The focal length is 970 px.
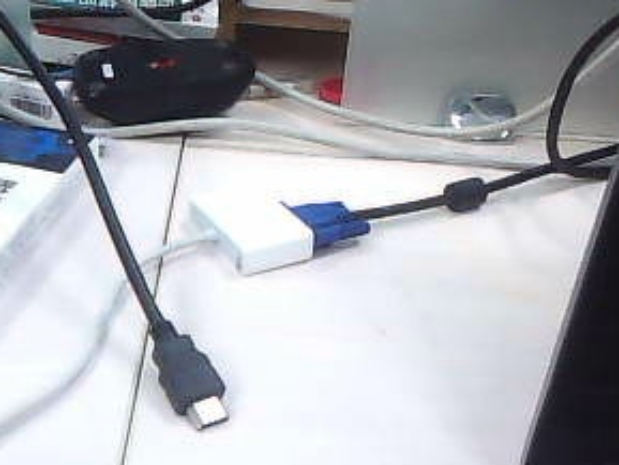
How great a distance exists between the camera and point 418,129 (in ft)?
1.97

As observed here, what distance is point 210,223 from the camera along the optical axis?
45.2cm

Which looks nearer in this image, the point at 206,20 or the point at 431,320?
the point at 431,320

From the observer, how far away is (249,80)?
590mm

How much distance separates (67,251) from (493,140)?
291 mm

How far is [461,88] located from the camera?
2.021 feet

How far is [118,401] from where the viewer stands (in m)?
0.35

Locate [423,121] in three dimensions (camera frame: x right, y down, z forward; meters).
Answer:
(0.073, -0.072, 0.626)

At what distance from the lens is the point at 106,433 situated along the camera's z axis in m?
0.33

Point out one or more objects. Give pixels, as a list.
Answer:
- black cable plug (193, 388)

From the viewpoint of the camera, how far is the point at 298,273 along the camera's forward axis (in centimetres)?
44.4

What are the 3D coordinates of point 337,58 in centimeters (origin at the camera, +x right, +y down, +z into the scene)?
(1.9, -12.2, 67.9)

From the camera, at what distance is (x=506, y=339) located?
1.367 ft

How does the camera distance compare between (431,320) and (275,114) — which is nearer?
(431,320)

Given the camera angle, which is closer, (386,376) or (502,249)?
(386,376)

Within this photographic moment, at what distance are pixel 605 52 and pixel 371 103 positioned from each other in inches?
5.61

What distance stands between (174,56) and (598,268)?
1.158ft

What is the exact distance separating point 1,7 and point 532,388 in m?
0.38
